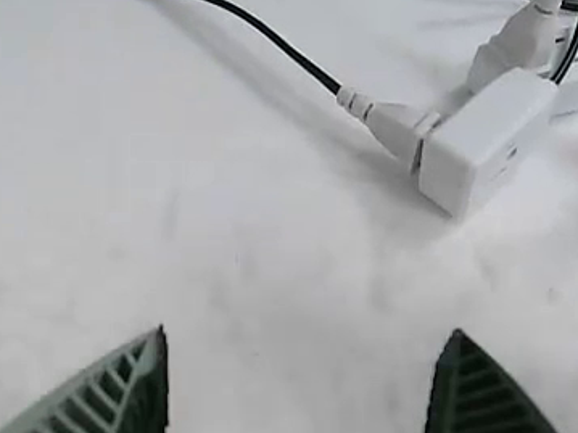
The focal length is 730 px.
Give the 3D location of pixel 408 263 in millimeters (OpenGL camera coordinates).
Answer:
(39, -15, -244)

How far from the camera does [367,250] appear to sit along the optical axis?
246mm

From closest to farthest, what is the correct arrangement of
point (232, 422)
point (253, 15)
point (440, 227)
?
1. point (232, 422)
2. point (440, 227)
3. point (253, 15)

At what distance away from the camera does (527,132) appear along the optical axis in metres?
0.251

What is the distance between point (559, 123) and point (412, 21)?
78 mm

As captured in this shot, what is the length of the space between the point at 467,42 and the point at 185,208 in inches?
5.79

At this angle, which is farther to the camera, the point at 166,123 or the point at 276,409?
the point at 166,123

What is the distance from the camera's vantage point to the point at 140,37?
309 millimetres

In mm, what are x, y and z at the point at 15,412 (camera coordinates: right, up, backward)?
(-78, -56, -200)

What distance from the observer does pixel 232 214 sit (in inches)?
9.88

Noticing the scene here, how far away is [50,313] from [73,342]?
13 millimetres

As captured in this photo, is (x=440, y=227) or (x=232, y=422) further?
(x=440, y=227)

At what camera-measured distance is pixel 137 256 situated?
0.237 meters

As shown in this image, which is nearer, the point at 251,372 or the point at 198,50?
the point at 251,372

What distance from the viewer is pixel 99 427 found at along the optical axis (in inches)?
3.89

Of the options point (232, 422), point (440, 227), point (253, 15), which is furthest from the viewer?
point (253, 15)

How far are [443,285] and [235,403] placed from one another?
0.078 metres

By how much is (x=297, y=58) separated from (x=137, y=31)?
7.7cm

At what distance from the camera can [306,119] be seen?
0.929ft

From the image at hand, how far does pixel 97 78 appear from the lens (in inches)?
11.48

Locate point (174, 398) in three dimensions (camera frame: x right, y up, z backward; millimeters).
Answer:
(-33, -52, -207)

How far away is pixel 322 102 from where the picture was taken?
0.290 metres

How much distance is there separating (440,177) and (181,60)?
122 millimetres
